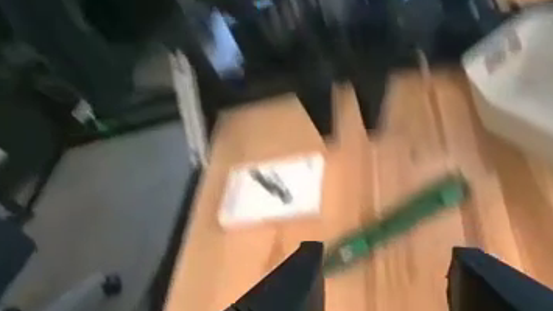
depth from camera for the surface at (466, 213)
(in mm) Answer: Its depth is about 481 mm.
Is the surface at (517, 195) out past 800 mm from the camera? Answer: No
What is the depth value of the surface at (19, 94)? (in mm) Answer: The surface at (19, 94) sits about 789 mm away.
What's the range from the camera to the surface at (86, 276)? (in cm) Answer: Looks like 200.7 cm.
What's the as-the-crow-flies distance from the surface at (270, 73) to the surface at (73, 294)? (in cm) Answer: Looks like 138.1 cm.
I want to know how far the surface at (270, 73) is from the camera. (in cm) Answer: 79.7 cm, roughly.
